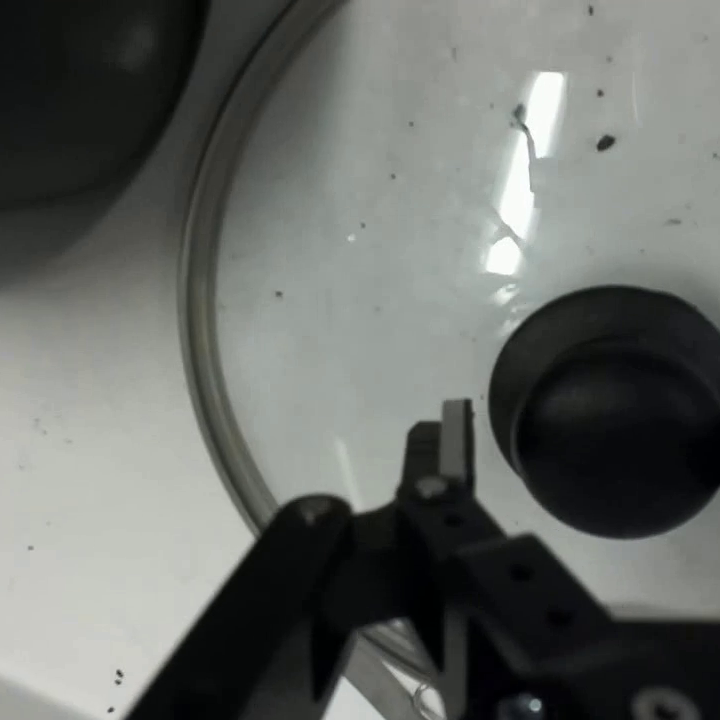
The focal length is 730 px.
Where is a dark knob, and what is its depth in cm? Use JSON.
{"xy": [617, 489], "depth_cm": 15.6}
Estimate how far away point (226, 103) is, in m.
0.204
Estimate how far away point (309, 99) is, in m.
0.199
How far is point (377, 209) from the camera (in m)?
0.206
